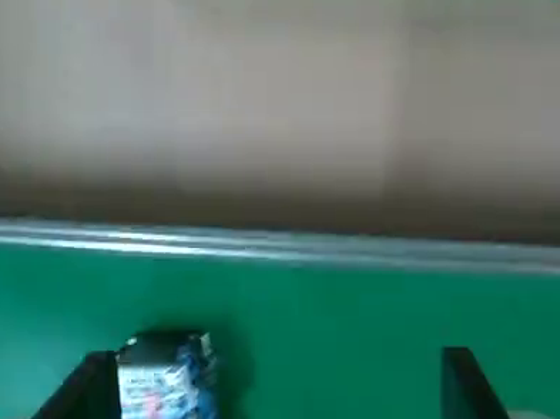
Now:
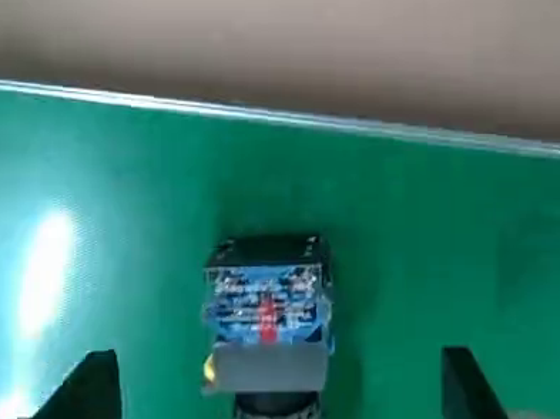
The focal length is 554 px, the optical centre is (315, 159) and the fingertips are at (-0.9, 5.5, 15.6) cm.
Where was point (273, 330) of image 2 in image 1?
[158, 414]
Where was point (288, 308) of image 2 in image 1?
[164, 398]
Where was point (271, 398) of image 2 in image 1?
out of view
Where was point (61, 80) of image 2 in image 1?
[21, 204]
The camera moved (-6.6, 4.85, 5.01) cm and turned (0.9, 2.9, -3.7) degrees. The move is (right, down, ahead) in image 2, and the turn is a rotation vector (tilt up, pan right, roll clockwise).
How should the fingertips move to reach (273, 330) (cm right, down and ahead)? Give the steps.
Match in image 1: (158, 414)
Lens distortion: small
With the camera's turn undone = (158, 414) rotated by (-0.9, -2.9, 3.7) degrees = (109, 417)
Parallax in x = 109 - 273 = -164 px
Pixels from centre = 109 - 315 = -206 px
Depth = (focal length * move right - pixels from centre * move ahead) / parallax = (554 * (-6.6) - (-206) * 5.01) / (-164) = (-3656.4 - (-1032.06)) / (-164) = -2624.34 / (-164) = 16.0 cm
Right of the camera = (x - centre x) * depth / focal length = (273 - 315) * 16.0 / 554 = -1.2 cm
Down from the camera = (y - centre y) * depth / focal length = (330 - 159) * 16.0 / 554 = 4.9 cm
From the fingertips = (right, down, depth) - fingertips = (-1.2, 4.9, 16.0) - (-0.9, 5.5, 15.6) = (-0.3, -0.6, 0.4) cm
If I closed now, would that point be between the fingertips? yes
